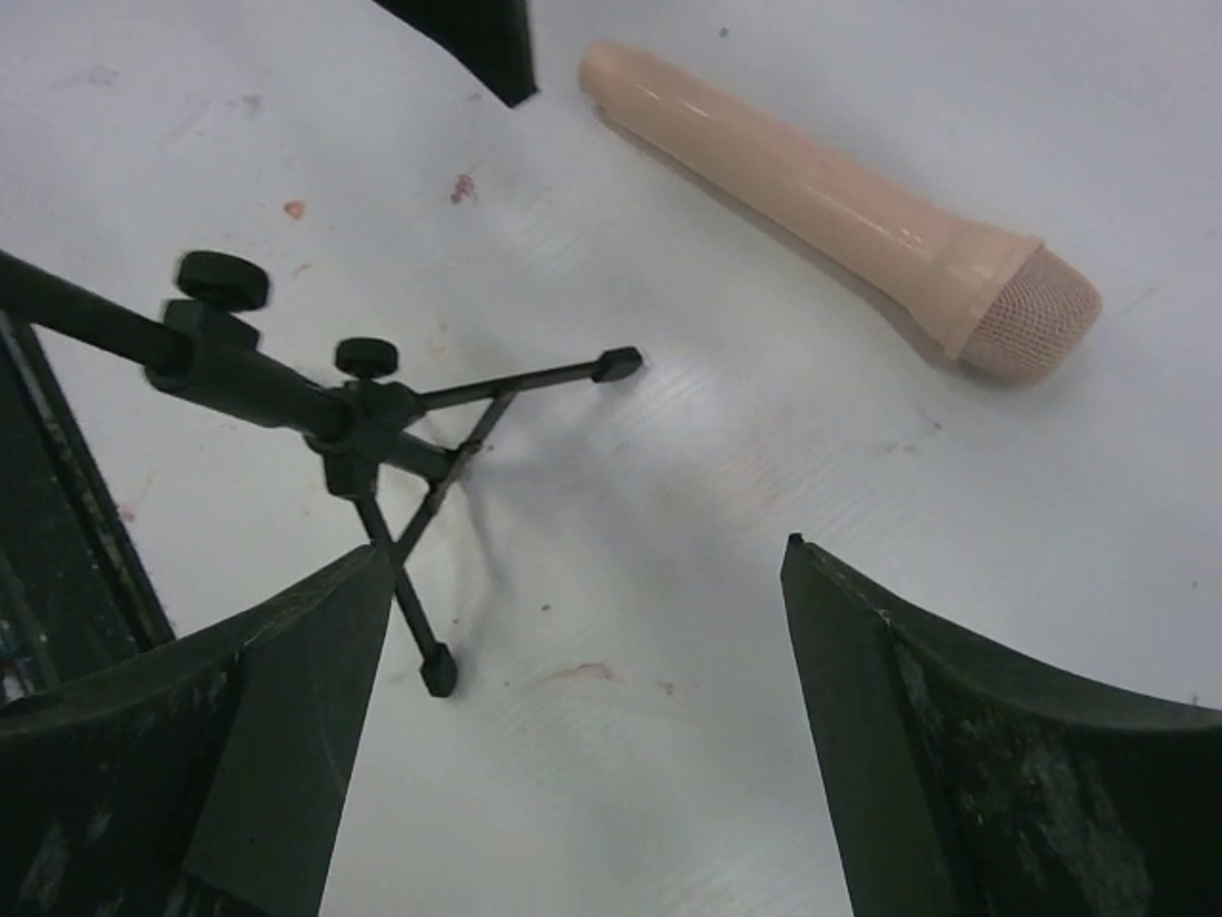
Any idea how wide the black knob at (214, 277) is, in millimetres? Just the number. 13
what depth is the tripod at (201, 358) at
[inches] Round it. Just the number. 7
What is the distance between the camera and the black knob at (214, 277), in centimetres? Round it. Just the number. 18
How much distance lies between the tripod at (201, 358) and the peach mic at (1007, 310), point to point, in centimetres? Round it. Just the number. 24
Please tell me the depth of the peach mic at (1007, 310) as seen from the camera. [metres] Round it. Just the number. 0.25
